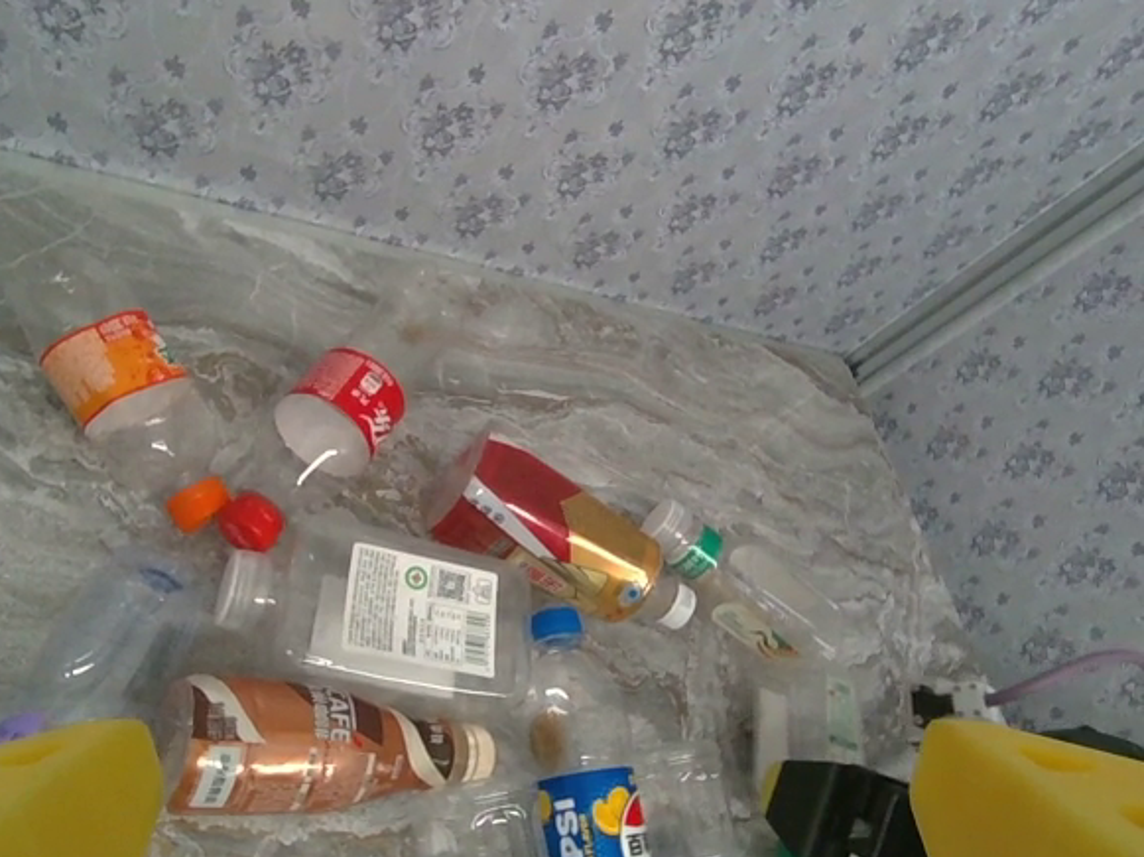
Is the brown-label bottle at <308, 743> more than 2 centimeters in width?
yes

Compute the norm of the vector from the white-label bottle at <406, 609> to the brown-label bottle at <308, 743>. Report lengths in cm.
8.8 centimeters

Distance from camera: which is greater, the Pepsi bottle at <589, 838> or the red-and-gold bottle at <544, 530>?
the red-and-gold bottle

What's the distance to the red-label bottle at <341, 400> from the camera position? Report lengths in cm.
42.9 centimeters

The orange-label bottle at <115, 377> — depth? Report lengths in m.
0.382 meters

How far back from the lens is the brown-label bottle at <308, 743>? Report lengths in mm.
337 millimeters

